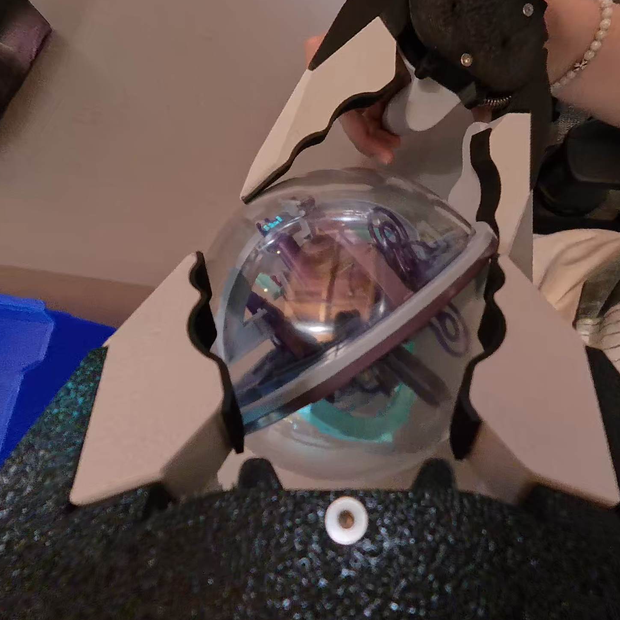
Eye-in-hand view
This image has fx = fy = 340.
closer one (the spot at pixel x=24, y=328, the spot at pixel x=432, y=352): spot at pixel x=432, y=352
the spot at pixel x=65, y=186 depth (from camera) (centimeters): 31.7
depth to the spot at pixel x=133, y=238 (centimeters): 30.4
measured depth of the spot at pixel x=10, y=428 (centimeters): 18.7
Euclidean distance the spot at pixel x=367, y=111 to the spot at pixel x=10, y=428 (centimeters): 25.6
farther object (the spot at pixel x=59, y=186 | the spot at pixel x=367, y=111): spot at pixel x=59, y=186
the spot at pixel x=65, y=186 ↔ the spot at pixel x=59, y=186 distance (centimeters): 0.5
